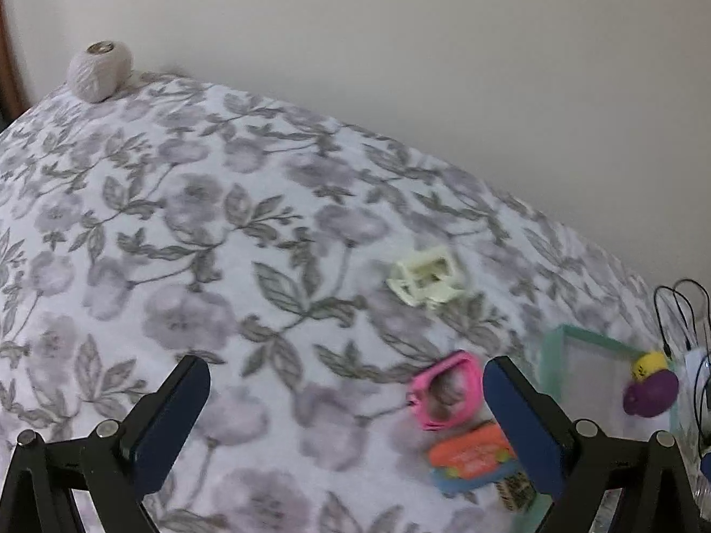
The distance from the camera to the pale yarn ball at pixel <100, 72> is 31.4 centimetres.
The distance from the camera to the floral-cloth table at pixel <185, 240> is 25.8 centimetres.
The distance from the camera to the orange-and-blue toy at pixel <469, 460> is 17.4 centimetres.
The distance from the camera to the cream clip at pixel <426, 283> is 24.6 centimetres.
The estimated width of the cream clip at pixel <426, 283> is 5.7 centimetres.
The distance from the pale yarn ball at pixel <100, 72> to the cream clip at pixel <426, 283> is 50.8 centimetres.
